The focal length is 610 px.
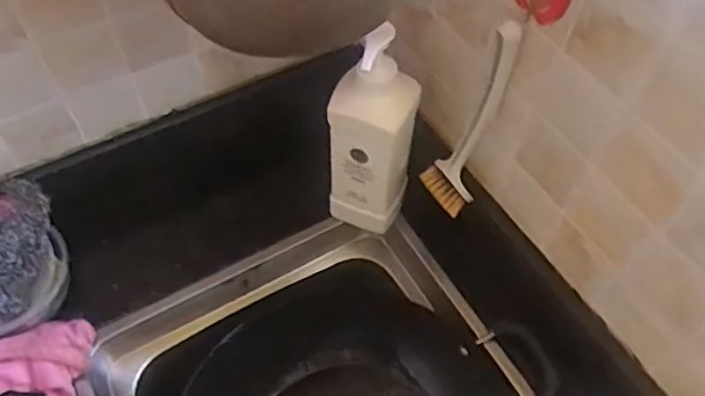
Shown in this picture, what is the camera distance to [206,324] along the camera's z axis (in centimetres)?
74.2

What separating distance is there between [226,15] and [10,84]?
0.316 meters

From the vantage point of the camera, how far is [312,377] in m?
0.715

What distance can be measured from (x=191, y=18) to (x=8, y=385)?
0.460m

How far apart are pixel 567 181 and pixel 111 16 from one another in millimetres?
474

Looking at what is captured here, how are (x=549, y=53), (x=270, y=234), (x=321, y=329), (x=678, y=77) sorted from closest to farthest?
(x=678, y=77)
(x=549, y=53)
(x=321, y=329)
(x=270, y=234)

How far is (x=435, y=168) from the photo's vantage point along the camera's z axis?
0.661m

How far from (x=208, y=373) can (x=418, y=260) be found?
28.3 cm

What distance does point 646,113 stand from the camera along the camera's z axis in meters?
0.457

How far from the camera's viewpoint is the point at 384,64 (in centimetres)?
59.0

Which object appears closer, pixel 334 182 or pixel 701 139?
pixel 701 139

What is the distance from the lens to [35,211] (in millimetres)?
612

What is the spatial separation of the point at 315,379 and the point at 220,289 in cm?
15.4

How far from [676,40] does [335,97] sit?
1.011 ft

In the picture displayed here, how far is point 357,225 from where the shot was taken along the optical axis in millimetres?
770

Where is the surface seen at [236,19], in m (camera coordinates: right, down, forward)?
(-0.078, -0.120, 0.409)

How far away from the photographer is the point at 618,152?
1.647 feet

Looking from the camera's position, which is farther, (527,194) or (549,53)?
(527,194)

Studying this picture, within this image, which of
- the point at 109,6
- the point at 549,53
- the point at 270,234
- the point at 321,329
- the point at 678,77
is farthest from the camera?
the point at 270,234

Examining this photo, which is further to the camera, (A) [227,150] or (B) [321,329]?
(A) [227,150]

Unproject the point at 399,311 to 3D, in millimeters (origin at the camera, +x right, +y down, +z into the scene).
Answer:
(53, 129, 700)

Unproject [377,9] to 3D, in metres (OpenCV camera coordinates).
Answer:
(0.018, -0.134, 0.433)

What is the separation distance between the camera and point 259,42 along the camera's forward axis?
1.426 ft
